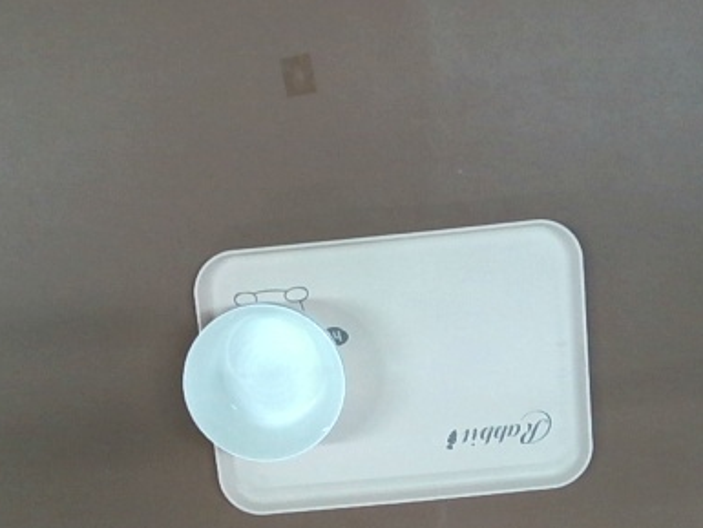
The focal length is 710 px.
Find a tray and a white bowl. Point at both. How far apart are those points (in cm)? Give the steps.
Tray: at (459, 324), depth ~ 56.6 cm
White bowl: at (265, 369), depth ~ 56.1 cm
Gap in the image plane ~ 15.8 cm
Depth gap = 56.6 - 56.1 = 0.5 cm
Straight-line distance = sqrt(gap in the image plane**2 + depth gap**2) = sqrt(15.8**2 + 0.5**2) = 15.8 cm
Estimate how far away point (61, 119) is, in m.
0.552
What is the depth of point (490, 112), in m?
0.545
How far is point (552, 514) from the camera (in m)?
0.588
